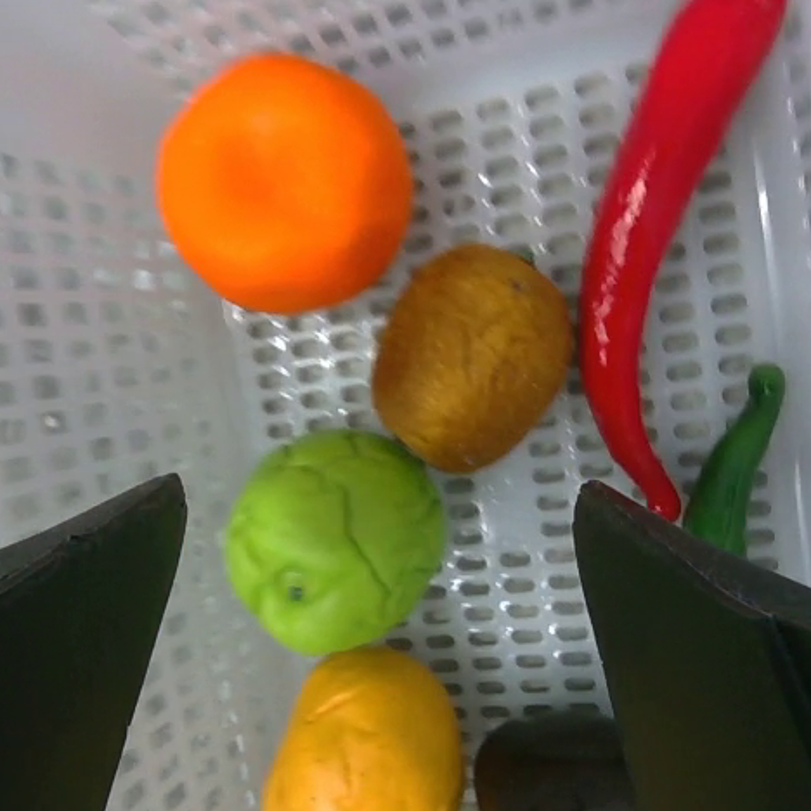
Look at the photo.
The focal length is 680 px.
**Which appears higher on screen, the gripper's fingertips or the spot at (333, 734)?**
the gripper's fingertips

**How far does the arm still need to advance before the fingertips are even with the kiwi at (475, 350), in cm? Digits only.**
5.2

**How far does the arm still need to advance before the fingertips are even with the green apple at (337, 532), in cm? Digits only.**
1.3

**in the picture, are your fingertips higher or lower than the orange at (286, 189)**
lower

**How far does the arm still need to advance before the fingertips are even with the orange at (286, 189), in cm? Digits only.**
8.2

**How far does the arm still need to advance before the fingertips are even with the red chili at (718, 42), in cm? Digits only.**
10.7

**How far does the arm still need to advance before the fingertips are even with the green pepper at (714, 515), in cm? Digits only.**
2.6

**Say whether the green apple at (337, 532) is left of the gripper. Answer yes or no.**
yes

